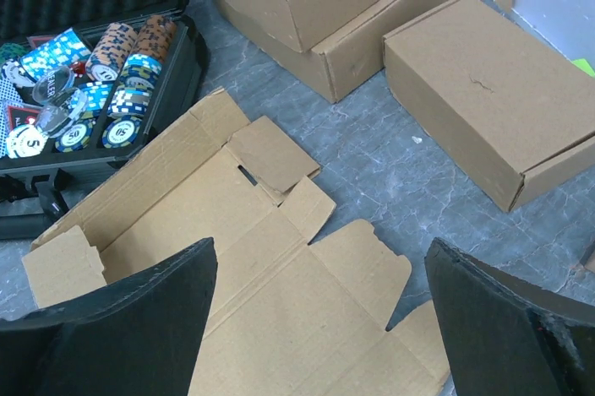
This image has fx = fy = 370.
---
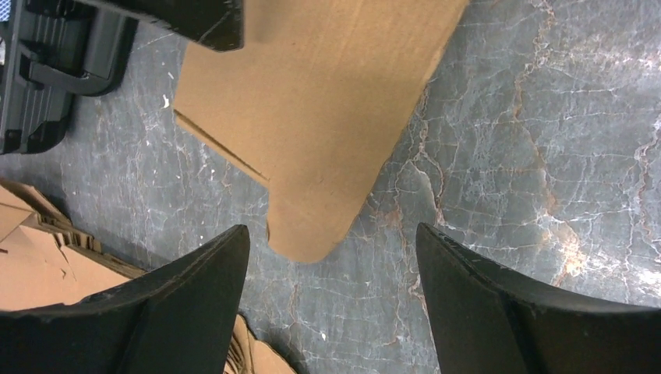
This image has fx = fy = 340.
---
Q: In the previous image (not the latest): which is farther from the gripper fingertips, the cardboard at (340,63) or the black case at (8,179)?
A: The black case.
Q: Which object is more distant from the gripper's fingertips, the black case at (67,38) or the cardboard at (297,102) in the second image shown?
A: The black case.
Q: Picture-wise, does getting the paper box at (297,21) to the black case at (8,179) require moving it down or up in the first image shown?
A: Down.
